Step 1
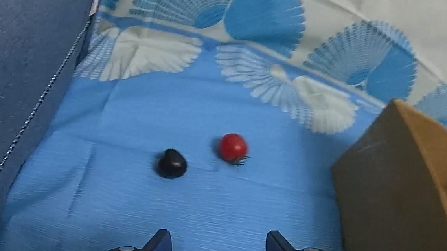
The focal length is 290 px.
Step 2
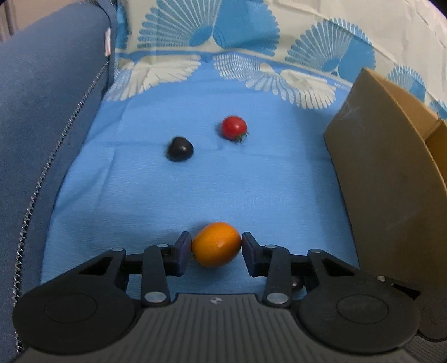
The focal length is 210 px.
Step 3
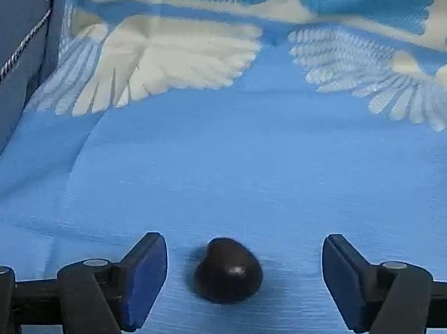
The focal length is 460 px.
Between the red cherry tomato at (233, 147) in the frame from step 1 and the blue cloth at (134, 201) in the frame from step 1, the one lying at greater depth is the red cherry tomato.
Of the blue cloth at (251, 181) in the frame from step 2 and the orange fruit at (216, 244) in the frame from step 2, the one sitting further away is the blue cloth.
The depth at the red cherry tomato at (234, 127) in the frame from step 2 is 9.7 inches.
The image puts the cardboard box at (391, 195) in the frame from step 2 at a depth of 6.2 inches.
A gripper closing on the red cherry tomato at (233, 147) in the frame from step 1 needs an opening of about 1.4 inches.
